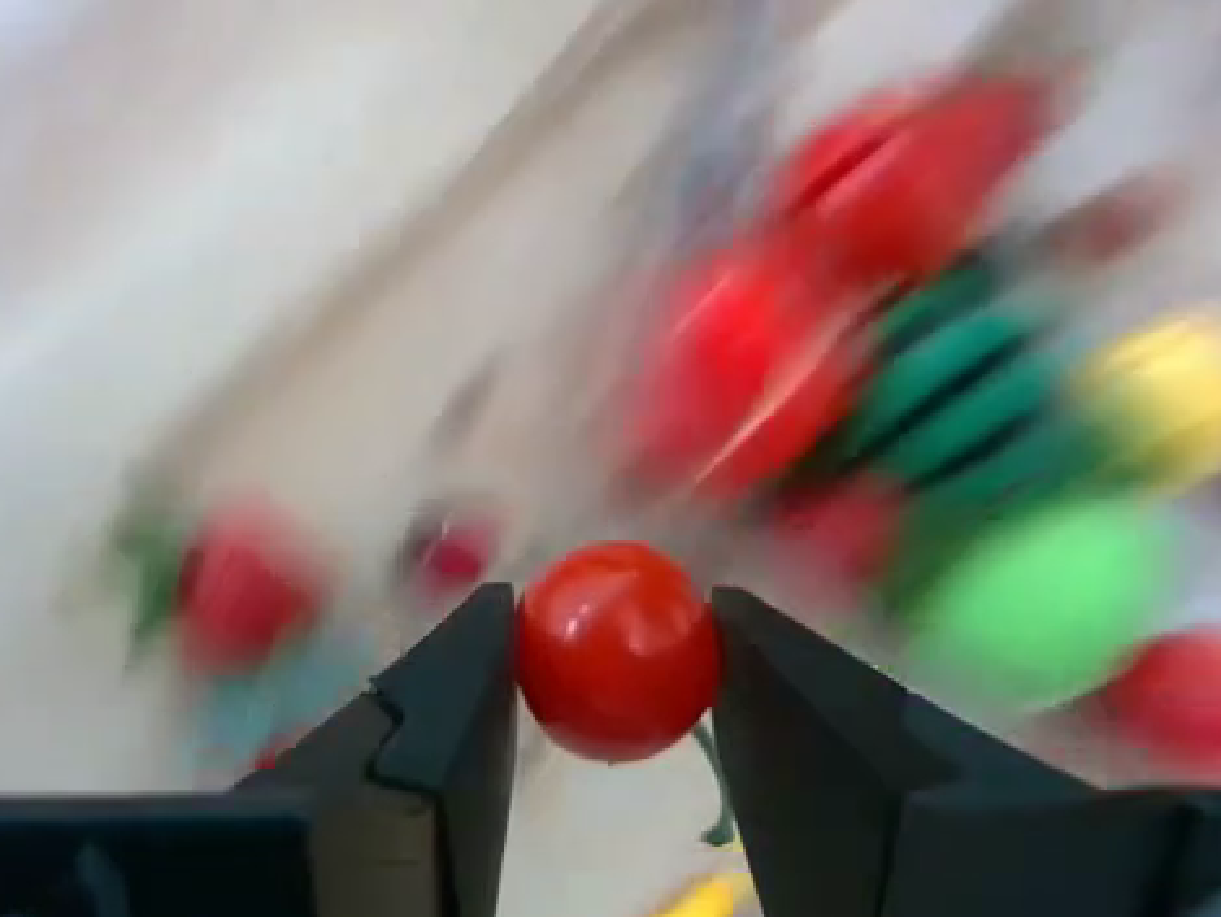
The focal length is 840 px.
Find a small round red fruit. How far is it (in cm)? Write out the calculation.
Position in the image: (619, 648)
Edges: (618, 541), (618, 762)
Size in pixels = 762 - 541 = 221 px
Real size: about 2.4 cm
Depth = focal length * real size / size in pixels = 840 * 2.4 / 221 = 9.1 cm
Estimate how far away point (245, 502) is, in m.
0.20
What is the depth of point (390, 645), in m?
0.21
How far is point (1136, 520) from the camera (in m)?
0.22
